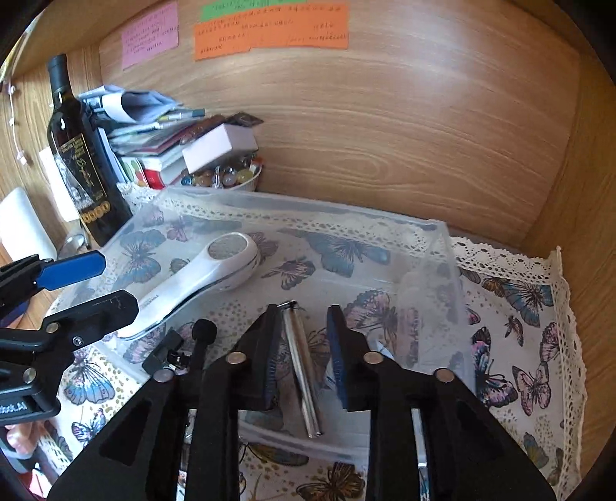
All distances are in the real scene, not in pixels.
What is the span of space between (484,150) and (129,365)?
0.432m

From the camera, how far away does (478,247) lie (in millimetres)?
215

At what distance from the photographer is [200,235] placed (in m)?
0.257

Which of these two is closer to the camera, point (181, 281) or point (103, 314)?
point (103, 314)

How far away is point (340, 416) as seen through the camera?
131 millimetres

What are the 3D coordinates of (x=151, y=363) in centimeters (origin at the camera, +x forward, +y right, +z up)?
(14.3, -11.7, -8.3)

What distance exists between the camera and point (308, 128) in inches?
10.50

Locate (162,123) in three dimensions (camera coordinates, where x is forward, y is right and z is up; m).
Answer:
(0.207, -0.160, 0.152)

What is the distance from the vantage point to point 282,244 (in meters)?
0.244

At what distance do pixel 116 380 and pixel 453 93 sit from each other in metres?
0.433

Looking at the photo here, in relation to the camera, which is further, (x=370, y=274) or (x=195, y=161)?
(x=195, y=161)

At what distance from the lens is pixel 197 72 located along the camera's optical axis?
0.236 metres

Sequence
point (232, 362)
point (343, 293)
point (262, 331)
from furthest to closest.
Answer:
point (343, 293) > point (262, 331) > point (232, 362)

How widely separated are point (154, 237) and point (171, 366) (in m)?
0.165

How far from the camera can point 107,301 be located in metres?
0.083

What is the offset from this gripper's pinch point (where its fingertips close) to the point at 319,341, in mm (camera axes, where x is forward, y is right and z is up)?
(43, 12, -28)

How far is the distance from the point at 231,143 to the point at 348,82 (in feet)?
0.492

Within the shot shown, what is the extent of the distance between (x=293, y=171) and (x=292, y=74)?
0.442 feet

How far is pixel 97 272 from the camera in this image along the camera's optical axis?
0.414 feet

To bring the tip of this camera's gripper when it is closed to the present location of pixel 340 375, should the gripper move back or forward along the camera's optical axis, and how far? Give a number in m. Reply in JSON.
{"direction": "back", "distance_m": 0.055}

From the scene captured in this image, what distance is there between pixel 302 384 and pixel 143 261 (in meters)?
0.210

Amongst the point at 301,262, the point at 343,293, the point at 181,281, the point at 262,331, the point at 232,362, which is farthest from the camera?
the point at 301,262

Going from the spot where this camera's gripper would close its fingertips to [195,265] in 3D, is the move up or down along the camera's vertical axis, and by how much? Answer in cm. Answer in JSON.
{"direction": "up", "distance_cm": 2.8}

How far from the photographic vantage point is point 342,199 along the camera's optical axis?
321mm

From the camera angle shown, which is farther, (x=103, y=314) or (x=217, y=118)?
(x=217, y=118)

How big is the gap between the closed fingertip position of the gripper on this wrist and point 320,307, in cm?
6.7

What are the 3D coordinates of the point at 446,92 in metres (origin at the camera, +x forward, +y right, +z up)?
(0.180, 0.160, 0.181)
